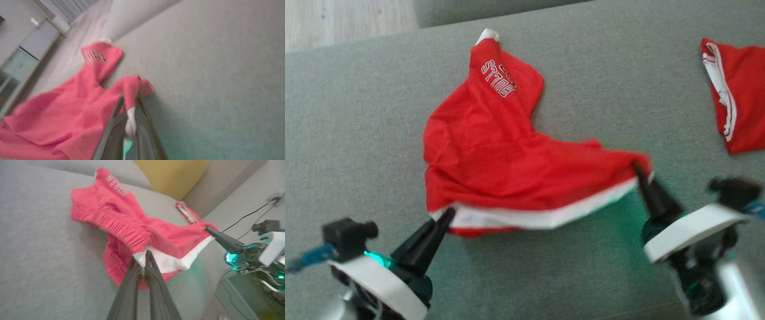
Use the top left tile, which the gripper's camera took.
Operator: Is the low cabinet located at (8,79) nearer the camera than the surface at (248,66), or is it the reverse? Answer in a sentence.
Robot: The surface at (248,66) sits closer.
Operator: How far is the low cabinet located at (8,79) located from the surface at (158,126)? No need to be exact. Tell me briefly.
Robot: Estimated: 2.4 m.
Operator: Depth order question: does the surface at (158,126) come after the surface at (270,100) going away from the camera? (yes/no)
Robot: yes
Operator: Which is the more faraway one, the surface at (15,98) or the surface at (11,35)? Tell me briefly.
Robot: The surface at (11,35), I'd say.
